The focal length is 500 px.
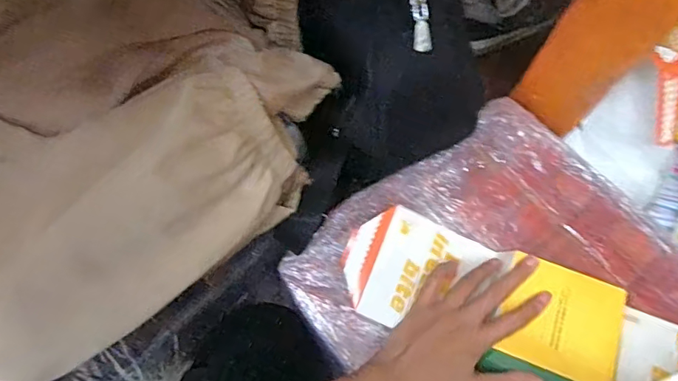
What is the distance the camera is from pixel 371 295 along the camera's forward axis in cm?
46.8

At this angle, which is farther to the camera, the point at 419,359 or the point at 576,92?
the point at 576,92

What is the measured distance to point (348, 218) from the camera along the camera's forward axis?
0.513m

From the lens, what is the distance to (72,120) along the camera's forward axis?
31.1 centimetres

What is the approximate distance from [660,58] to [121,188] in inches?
21.54

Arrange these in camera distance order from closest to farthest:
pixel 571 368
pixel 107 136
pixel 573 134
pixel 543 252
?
1. pixel 107 136
2. pixel 571 368
3. pixel 543 252
4. pixel 573 134

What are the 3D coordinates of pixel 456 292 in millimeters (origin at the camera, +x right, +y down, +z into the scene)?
(101, 87, 450)

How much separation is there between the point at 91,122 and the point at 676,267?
0.536 meters

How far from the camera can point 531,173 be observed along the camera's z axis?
53.7 centimetres

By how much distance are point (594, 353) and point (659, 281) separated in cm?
14.2

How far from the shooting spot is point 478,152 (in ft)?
1.782

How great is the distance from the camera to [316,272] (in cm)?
49.6

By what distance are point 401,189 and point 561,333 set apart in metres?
0.191

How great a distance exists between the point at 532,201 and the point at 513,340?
0.519 ft

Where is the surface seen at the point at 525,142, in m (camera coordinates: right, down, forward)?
(0.196, -0.052, 0.548)

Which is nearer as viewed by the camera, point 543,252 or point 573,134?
point 543,252

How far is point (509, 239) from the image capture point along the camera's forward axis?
514mm

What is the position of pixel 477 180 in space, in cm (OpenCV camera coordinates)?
(14.2, -1.1, 53.2)

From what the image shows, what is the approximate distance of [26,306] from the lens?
31.6cm

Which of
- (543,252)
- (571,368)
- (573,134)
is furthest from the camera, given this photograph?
(573,134)

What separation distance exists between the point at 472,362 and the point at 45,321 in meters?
0.325

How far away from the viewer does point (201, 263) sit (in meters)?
0.348

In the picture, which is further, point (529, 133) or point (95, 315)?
point (529, 133)
